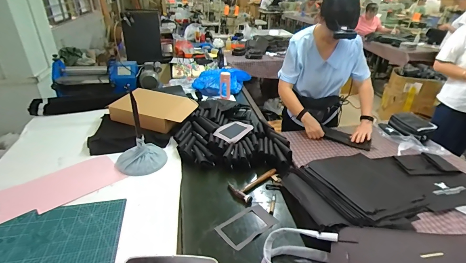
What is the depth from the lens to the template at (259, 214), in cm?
97.1
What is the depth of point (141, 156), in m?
1.16
